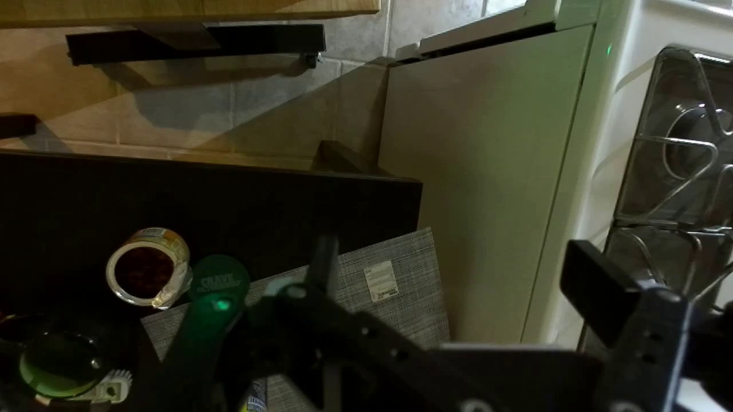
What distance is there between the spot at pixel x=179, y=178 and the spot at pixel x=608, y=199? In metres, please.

about 0.570m

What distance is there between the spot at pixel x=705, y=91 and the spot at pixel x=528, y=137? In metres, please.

about 0.220m

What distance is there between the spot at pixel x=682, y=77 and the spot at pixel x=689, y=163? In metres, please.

about 0.123m

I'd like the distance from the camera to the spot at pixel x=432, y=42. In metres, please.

about 0.981m

